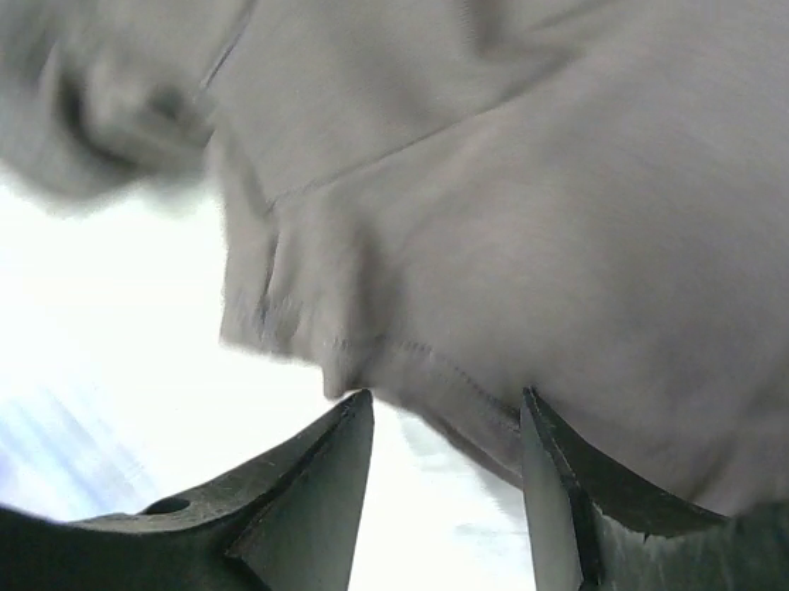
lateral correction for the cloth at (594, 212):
Right
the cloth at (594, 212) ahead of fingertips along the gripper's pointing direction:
1.7 centimetres
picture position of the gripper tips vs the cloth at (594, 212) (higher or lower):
Lower
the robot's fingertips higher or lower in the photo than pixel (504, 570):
Higher
